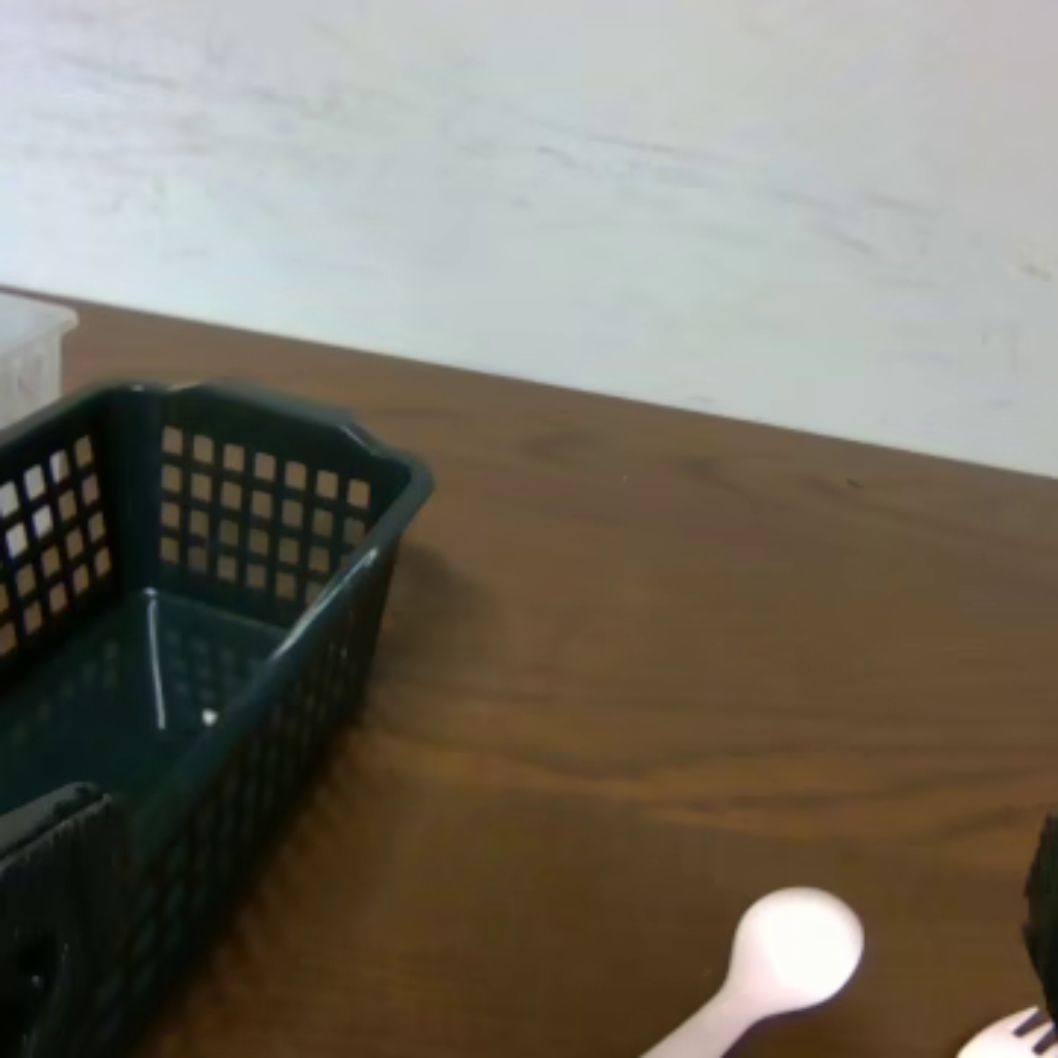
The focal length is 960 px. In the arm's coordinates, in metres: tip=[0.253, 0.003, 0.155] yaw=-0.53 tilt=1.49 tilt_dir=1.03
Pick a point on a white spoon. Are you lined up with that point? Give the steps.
White spoon: pixel (800, 930)
Spot straight below the gripper: below the image
Gap right in the image ≈ 0.089 m
Gap up in the image ≈ 0.124 m
Image right, in the arm's axes = (cos(yaw), sin(yaw)) = (cos(-0.53), sin(-0.53)) = (0.863, -0.506)
Image up, in the arm's axes = (-sin(yaw), cos(yaw)) = (0.506, 0.863)
Move = gap right × image right + gap up × image up = 0.089 × (0.863, -0.506) + 0.124 × (0.506, 0.863) = (0.140, 0.062) m
Target = tip + move = (0.253, 0.003) + (0.140, 0.062) = (0.393, 0.065) m
Length of the move = √(0.140² + 0.062²) = 0.153 m
Lined up (within 0.02 m)? 0.153 ≥ 0.02, so no
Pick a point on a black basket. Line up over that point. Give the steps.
Black basket: pixel (83, 615)
Spot straight below the gripper: below the image
Gap right in the image ≈ -0.163 m
Gap up in the image ≈ 0.217 m
Image right, in the arm's axes = (cos(yaw), sin(yaw)) = (cos(-0.53), sin(-0.53)) = (0.863, -0.506)
Image up, in the arm's axes = (-sin(yaw), cos(yaw)) = (0.506, 0.863)
Move = gap right × image right + gap up × image up = -0.163 × (0.863, -0.506) + 0.217 × (0.506, 0.863) = (-0.031, 0.270) m
Target = tip + move = (0.253, 0.003) + (-0.031, 0.270) = (0.222, 0.273) m
Length of the move = √((-0.031)² + 0.270²) = 0.272 m
Lined up already (within 0.02 m)? 0.272 ≥ 0.02, so no
